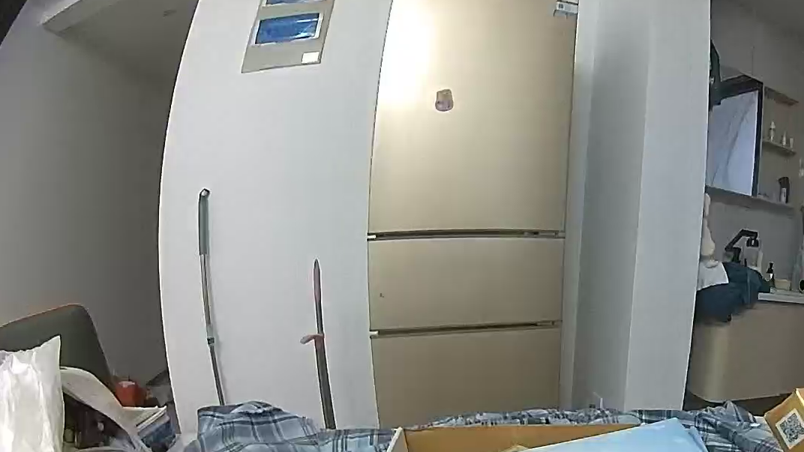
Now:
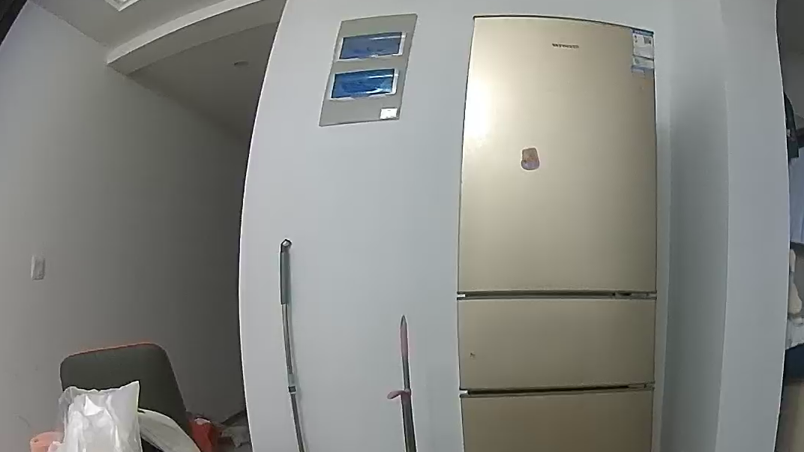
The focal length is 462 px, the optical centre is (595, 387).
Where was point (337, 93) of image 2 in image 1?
[261, 39]
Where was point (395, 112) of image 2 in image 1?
[317, 56]
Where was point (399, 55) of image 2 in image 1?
out of view
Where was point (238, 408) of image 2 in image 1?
[162, 367]
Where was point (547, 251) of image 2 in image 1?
[457, 191]
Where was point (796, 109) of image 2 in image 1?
[723, 58]
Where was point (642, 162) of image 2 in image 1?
[557, 103]
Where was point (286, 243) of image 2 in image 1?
[205, 192]
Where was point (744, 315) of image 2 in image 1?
[655, 255]
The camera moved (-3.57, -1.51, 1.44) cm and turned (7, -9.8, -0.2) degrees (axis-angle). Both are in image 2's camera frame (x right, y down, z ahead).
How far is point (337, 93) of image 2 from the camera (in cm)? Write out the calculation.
Match in image 1: (261, 39)
Lens distortion: too large to triangulate
Estimated depth ≈ 130.0 cm
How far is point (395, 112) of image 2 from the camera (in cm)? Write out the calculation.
Match in image 1: (317, 56)
Lens distortion: too large to triangulate
Estimated depth ≈ 138.1 cm
